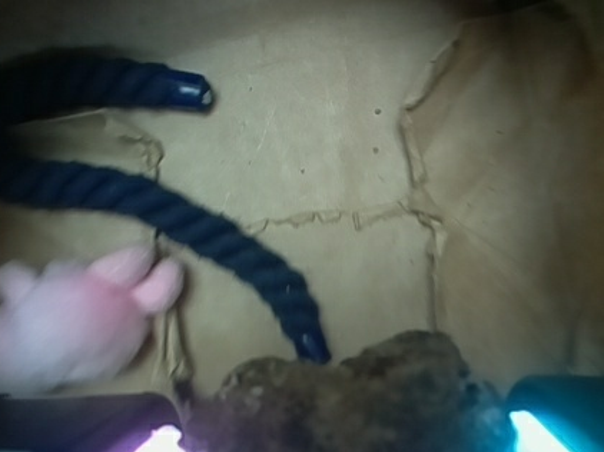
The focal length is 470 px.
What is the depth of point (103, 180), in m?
0.167
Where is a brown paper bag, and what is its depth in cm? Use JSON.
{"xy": [517, 195], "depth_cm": 18.4}
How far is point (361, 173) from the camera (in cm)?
18.4
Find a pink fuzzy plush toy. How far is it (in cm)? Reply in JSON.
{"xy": [66, 316], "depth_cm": 14.9}
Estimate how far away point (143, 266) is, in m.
0.162
